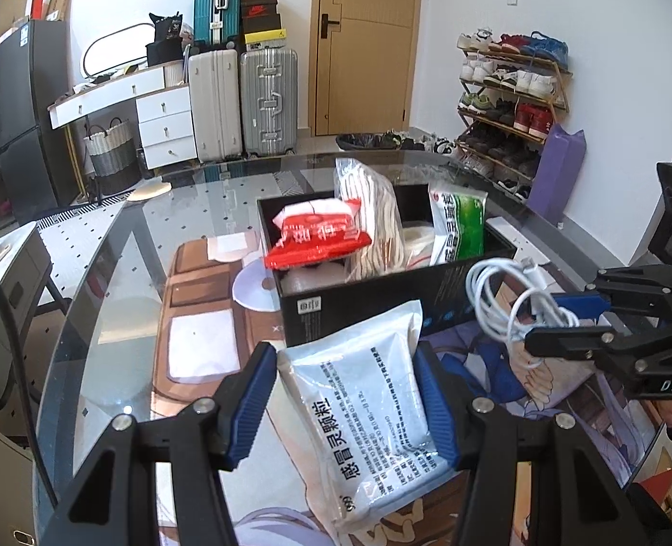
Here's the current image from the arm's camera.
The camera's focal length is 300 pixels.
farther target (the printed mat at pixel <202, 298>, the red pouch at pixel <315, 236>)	the printed mat
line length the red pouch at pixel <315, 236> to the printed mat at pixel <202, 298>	14.1cm
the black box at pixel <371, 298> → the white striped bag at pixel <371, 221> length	6.0cm
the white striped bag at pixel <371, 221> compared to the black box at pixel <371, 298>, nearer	the black box
